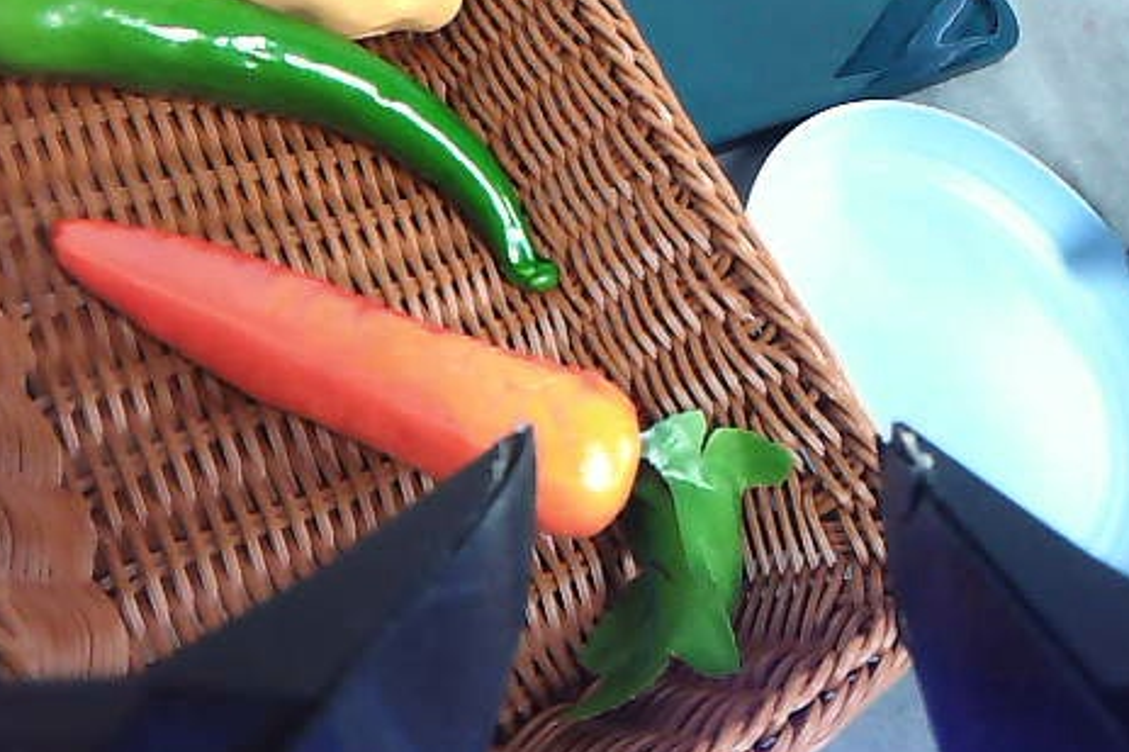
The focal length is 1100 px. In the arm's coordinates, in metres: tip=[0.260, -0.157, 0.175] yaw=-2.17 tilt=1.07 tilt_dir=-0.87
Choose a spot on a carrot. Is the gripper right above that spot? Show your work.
Carrot: pixel (341, 371)
Spot straight below the gripper: (392, 750)
Gap right in the image ≈ -0.033 m
Gap up in the image ≈ 0.066 m
Image right, in the arm's axes = (cos(yaw), sin(yaw)) = (cos(-2.17), sin(-2.17)) = (-0.564, -0.826)
Image up, in the arm's axes = (-sin(yaw), cos(yaw)) = (0.826, -0.564)
Move = gap right * image right + gap up * image up = -0.033 * (-0.564, -0.826) + 0.066 * (0.826, -0.564) = (0.073, -0.010) m
New position = tip + move = (0.260, -0.157) + (0.073, -0.010) = (0.333, -0.167) m
Distance to move = sqrt(0.073^2 + (-0.010)^2) = 0.074 m
Lined up (within 0.02 m)? 0.074 >= 0.02, so no
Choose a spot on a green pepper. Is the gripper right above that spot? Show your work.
Green pepper: pixel (234, 59)
Spot straight below the gripper: (392, 750)
Gap right in the image ≈ -0.075 m
Gap up in the image ≈ 0.145 m
Image right, in the arm's axes = (cos(yaw), sin(yaw)) = (cos(-2.17), sin(-2.17)) = (-0.564, -0.826)
Image up, in the arm's axes = (-sin(yaw), cos(yaw)) = (0.826, -0.564)
Move = gap right * image right + gap up * image up = -0.075 * (-0.564, -0.826) + 0.145 * (0.826, -0.564) = (0.162, -0.020) m
New position = tip + move = (0.260, -0.157) + (0.162, -0.020) = (0.422, -0.177) m
Distance to move = sqrt(0.162^2 + (-0.020)^2) = 0.163 m
Lined up (within 0.02 m)? 0.163 >= 0.02, so no
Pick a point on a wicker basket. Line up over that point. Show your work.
Wicker basket: pixel (719, 337)
Spot straight below the gripper: (392, 750)
Gap right in the image ≈ 0.060 m
Gap up in the image ≈ 0.099 m
Image right, in the arm's axes = (cos(yaw), sin(yaw)) = (cos(-2.17), sin(-2.17)) = (-0.564, -0.826)
Image up, in the arm's axes = (-sin(yaw), cos(yaw)) = (0.826, -0.564)
Move = gap right * image right + gap up * image up = 0.060 * (-0.564, -0.826) + 0.099 * (0.826, -0.564) = (0.048, -0.105) m
New position = tip + move = (0.260, -0.157) + (0.048, -0.105) = (0.308, -0.262) m
Distance to move = sqrt(0.048^2 + (-0.105)^2) = 0.115 m
Lined up before the move (within 0.02 m)? 0.115 >= 0.02, so no
